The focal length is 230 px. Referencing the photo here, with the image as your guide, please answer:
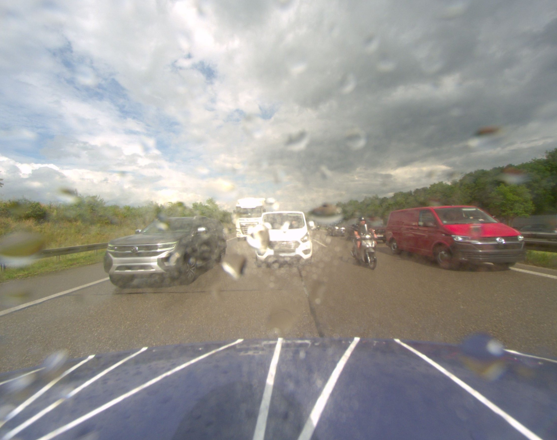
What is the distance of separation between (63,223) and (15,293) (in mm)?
15382

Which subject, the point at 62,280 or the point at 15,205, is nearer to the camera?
the point at 62,280

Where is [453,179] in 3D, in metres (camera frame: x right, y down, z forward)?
(39.46, -9.12, 50.59)

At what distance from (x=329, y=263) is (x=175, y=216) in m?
34.0

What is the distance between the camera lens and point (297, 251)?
758cm

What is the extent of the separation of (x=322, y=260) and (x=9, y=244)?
16349 millimetres

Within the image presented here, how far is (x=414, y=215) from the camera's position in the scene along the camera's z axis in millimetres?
8158

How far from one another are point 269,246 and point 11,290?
7.28 meters

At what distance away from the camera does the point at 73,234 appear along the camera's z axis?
1728 cm

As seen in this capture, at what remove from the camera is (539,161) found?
225 ft

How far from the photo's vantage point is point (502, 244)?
573cm

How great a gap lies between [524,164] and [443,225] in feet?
281

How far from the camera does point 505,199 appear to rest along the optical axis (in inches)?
1549

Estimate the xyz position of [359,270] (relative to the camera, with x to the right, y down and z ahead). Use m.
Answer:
(2.66, 1.66, 7.37)

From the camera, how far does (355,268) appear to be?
7.59 meters

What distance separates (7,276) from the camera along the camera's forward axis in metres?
7.39

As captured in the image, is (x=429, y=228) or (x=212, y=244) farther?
(x=212, y=244)

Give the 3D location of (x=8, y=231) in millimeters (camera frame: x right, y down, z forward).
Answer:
(-15694, 674, 13334)

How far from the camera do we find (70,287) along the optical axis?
642 cm

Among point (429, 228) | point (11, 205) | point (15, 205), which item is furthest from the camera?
point (11, 205)

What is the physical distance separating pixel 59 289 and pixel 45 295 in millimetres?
577

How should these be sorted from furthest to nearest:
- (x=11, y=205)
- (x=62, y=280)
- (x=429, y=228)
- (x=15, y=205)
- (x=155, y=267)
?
(x=11, y=205) → (x=15, y=205) → (x=62, y=280) → (x=429, y=228) → (x=155, y=267)

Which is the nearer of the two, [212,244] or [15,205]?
[212,244]
